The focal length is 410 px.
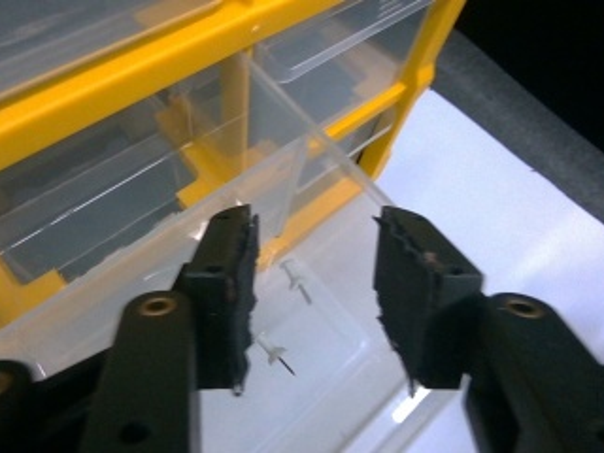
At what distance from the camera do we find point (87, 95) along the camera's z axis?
3.93 inches

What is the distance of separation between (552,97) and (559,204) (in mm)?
986

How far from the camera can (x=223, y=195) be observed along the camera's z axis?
0.320 ft

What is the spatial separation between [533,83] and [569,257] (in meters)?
1.039

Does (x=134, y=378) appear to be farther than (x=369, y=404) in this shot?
No

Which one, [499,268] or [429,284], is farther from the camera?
[499,268]

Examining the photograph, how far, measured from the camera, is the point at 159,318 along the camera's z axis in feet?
0.222

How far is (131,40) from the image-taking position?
0.104 meters

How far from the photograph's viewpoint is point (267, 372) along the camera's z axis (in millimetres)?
278

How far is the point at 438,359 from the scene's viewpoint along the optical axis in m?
0.083

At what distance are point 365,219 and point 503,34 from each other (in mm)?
1121

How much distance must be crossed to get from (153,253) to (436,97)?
0.377m

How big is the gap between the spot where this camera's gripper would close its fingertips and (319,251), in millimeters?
210

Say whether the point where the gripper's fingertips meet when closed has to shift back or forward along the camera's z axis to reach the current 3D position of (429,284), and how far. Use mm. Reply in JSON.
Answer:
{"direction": "back", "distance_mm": 36}

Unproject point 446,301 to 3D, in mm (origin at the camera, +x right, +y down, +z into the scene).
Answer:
(27, 14, 77)

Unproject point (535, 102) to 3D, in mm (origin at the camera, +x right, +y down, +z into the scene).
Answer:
(692, -368, 1257)

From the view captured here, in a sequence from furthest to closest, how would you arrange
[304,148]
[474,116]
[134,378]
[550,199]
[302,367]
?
[474,116] > [550,199] > [302,367] > [304,148] > [134,378]

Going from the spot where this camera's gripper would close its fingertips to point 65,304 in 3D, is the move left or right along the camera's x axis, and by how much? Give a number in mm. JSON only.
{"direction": "left", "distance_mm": 62}

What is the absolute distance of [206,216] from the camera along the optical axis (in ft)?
0.324

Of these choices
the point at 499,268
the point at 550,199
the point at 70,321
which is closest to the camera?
the point at 70,321

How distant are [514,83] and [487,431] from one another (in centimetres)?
143.3

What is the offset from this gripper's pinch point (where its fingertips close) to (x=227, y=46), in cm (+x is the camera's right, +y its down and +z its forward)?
(-2.5, -6.1, 0.7)

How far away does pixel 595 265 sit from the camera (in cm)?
35.3

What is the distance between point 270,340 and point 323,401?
2.10 inches

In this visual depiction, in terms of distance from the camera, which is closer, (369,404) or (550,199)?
(369,404)

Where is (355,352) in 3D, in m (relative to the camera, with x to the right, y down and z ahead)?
(0.038, 0.089, 0.293)

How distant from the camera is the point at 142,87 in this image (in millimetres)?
110
